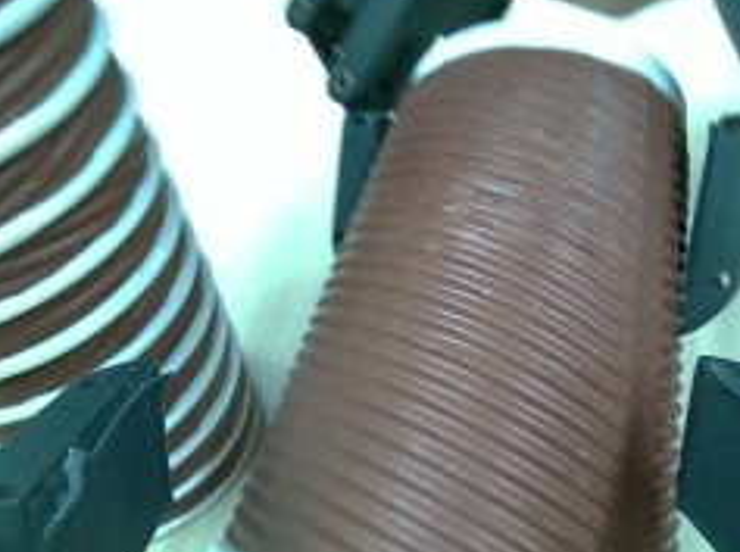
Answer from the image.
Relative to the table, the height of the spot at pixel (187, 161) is 0 mm.
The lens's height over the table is 185 mm.
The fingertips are 93 mm off the table.
